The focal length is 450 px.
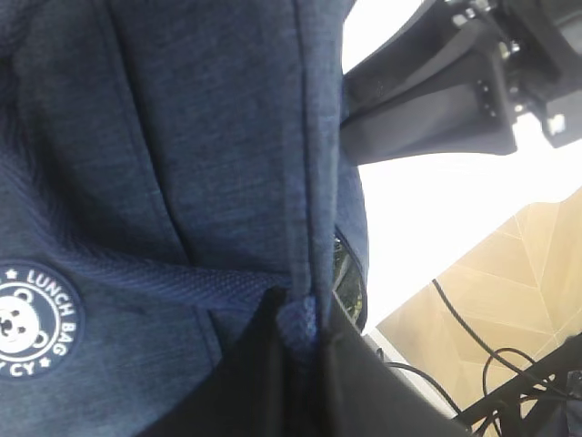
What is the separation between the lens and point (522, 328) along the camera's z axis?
1.501 m

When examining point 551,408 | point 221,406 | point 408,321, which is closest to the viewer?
point 221,406

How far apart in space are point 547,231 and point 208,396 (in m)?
1.708

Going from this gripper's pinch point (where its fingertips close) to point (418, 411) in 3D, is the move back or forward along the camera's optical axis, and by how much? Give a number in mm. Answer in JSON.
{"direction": "back", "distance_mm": 53}

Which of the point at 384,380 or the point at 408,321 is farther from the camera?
the point at 408,321

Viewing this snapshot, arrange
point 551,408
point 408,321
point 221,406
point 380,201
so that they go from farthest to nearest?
point 408,321
point 551,408
point 380,201
point 221,406

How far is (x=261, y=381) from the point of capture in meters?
0.076

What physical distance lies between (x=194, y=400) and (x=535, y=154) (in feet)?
1.535

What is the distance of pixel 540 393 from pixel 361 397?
525 mm

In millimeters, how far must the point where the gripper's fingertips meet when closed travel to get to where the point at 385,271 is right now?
265

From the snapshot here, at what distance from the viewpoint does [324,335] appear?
0.092 meters

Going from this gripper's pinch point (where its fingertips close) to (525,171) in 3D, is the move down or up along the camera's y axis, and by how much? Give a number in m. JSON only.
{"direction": "up", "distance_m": 0.064}

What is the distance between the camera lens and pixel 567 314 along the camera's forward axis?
1594 millimetres

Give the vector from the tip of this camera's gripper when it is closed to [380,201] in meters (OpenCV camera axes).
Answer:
(0.072, -0.034, 0.249)

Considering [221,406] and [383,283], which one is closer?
[221,406]

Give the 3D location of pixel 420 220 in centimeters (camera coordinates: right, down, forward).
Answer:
(11.2, 1.5, 38.9)

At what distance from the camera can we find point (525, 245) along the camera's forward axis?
1485 mm

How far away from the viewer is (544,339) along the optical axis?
5.066 feet

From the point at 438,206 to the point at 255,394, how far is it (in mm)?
355

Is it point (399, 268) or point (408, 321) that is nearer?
point (399, 268)

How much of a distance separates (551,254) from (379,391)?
1726mm

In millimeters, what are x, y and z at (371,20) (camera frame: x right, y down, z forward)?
(64, -145, 355)

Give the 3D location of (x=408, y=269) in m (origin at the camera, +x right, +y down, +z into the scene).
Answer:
(0.101, 0.057, 0.384)

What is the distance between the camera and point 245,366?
0.265 feet

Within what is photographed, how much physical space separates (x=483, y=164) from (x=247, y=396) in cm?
40.1

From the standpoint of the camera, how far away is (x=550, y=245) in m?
1.545

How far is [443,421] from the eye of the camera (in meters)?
0.065
